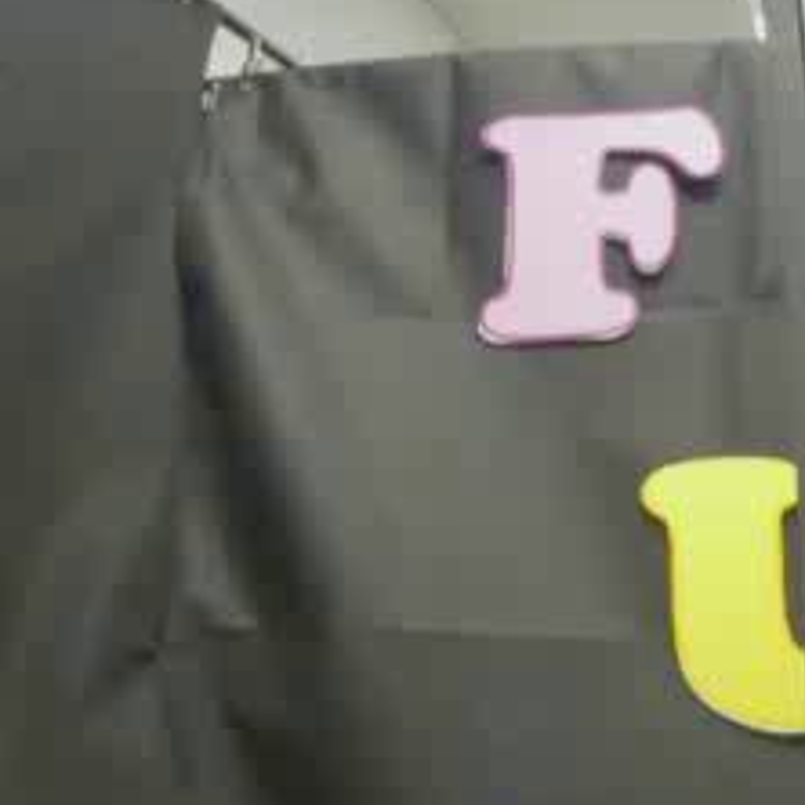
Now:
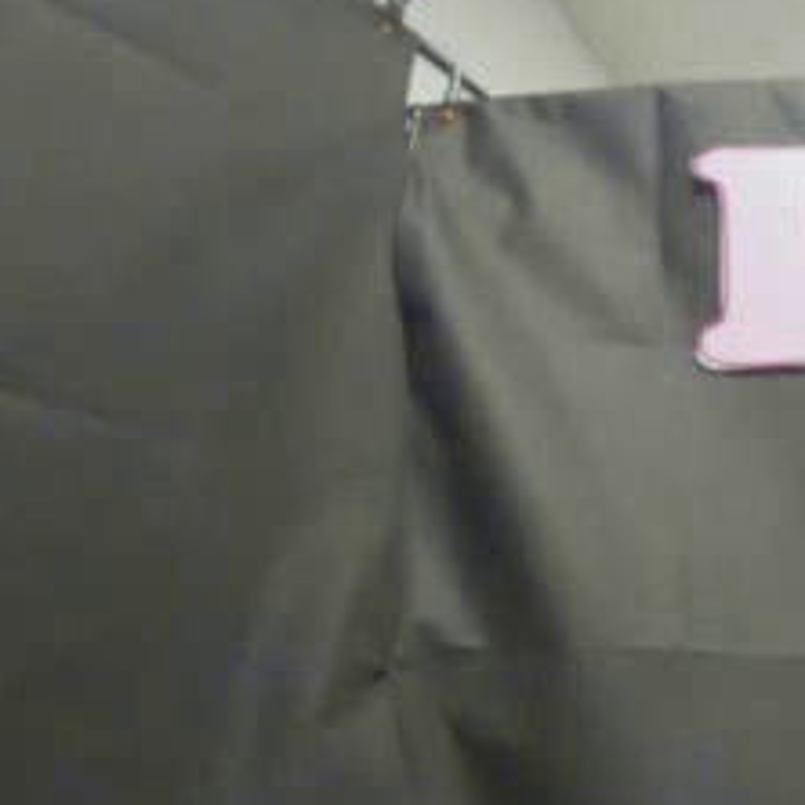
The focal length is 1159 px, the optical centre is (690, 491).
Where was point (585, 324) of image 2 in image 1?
[366, 298]
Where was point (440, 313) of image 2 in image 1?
[220, 289]
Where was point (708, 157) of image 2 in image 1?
[499, 127]
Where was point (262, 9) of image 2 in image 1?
out of view
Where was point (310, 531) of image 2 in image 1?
[78, 514]
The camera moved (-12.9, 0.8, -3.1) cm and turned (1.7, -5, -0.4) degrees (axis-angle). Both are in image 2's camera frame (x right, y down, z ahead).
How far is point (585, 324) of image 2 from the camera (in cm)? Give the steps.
In image 1: (366, 298)
Lens distortion: too large to triangulate
Depth ≈ 132.9 cm
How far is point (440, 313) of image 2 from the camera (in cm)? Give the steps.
In image 1: (220, 289)
Lens distortion: too large to triangulate
Depth ≈ 126.8 cm
